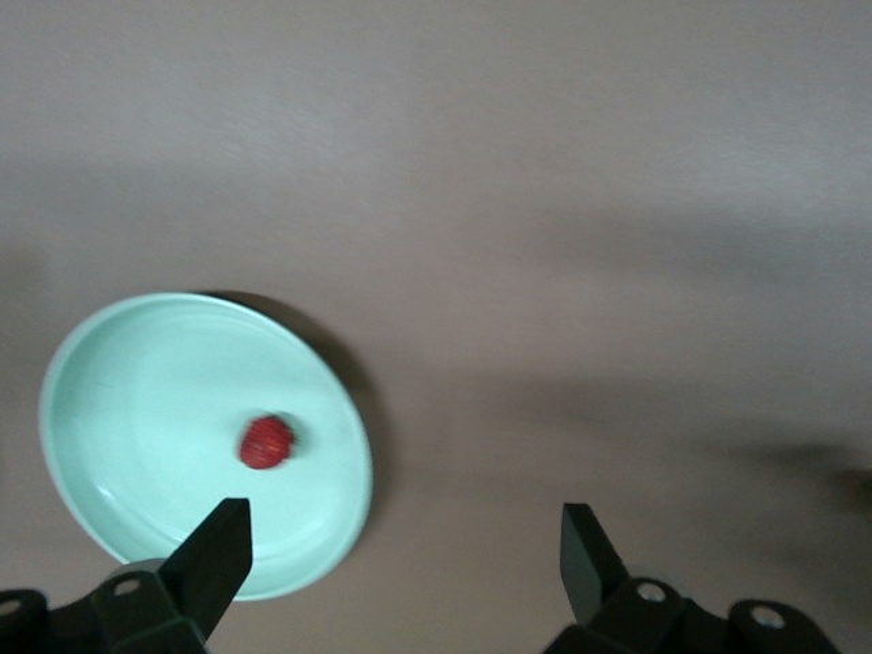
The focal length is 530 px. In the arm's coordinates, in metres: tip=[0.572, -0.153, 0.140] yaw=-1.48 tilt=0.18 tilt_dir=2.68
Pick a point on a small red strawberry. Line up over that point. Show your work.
Small red strawberry: pixel (267, 442)
Going straight down, the gripper lands at: (445, 381)
Gap right in the image ≈ -0.100 m
Gap up in the image ≈ -0.030 m
Image right, in the arm's axes = (cos(yaw), sin(yaw)) = (cos(-1.48), sin(-1.48)) = (0.091, -0.996)
Image up, in the arm's axes = (-sin(yaw), cos(yaw)) = (0.996, 0.091)
Move = gap right * image right + gap up * image up = -0.100 * (0.091, -0.996) + (-0.030) * (0.996, 0.091) = (-0.039, 0.097) m
New position = tip + move = (0.572, -0.153) + (-0.039, 0.097) = (0.533, -0.056) m
Distance to move = sqrt((-0.039)^2 + 0.097^2) = 0.105 m
Lined up to begin with (within 0.02 m)? 0.105 >= 0.02, so no
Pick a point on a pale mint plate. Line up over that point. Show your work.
Pale mint plate: pixel (156, 387)
Going straight down, the gripper lands at: (445, 381)
Gap right in the image ≈ -0.177 m
Gap up in the image ≈ -0.006 m
Image right, in the arm's axes = (cos(yaw), sin(yaw)) = (cos(-1.48), sin(-1.48)) = (0.091, -0.996)
Image up, in the arm's axes = (-sin(yaw), cos(yaw)) = (0.996, 0.091)
Move = gap right * image right + gap up * image up = -0.177 * (0.091, -0.996) + (-0.006) * (0.996, 0.091) = (-0.022, 0.176) m
New position = tip + move = (0.572, -0.153) + (-0.022, 0.176) = (0.550, 0.023) m
Distance to move = sqrt((-0.022)^2 + 0.176^2) = 0.177 m
Lined up to begin with (within 0.02 m)? 0.177 >= 0.02, so no
